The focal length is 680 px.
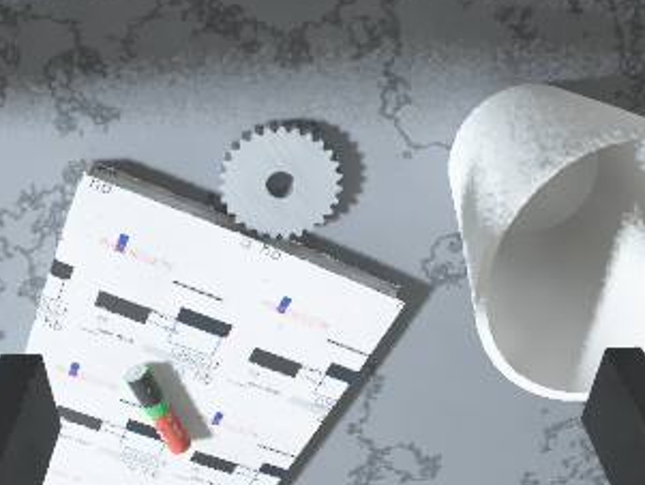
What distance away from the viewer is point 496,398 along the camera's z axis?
300 millimetres

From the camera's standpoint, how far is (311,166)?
0.23 metres

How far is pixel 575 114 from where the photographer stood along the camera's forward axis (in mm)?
176

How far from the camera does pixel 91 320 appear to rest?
247 mm

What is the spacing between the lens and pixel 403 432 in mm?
305
